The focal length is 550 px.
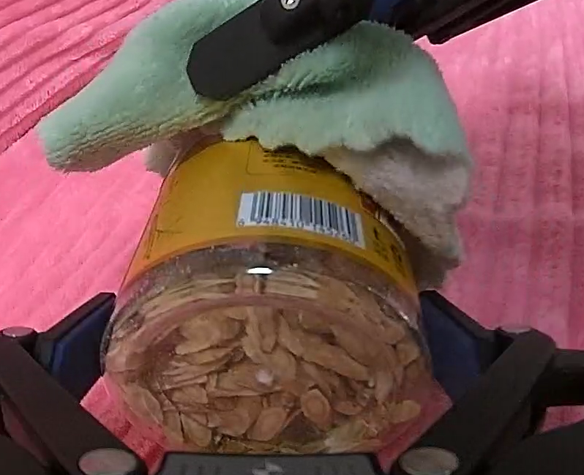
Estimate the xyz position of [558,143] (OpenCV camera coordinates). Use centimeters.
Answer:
(11.8, -4.0, 22.2)

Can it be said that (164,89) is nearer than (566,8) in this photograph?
Yes

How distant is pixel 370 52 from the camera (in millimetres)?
126

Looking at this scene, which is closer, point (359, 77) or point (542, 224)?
point (359, 77)

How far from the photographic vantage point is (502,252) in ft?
0.602

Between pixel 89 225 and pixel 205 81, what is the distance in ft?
0.568

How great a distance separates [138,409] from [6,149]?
1.230ft

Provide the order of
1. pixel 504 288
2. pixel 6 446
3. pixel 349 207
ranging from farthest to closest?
1. pixel 504 288
2. pixel 349 207
3. pixel 6 446

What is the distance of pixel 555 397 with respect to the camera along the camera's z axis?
92 millimetres

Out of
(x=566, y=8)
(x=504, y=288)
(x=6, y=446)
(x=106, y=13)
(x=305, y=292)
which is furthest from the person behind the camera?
(x=106, y=13)

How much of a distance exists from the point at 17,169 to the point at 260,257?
1.097ft

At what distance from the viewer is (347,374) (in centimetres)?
10.9

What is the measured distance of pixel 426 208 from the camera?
13.1 cm

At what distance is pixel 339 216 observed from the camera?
0.394ft

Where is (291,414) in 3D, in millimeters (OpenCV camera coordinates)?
(0, 37, 111)

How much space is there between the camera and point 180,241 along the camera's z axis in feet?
0.374

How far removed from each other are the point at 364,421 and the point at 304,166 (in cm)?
6.1

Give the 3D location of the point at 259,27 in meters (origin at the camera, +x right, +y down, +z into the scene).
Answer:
(-0.007, -0.049, 0.122)

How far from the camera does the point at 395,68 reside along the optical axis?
0.126m

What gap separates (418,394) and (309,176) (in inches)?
2.19

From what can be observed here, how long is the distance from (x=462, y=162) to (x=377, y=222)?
0.086ft

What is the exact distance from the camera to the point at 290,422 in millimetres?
111

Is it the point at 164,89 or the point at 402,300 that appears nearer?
the point at 402,300
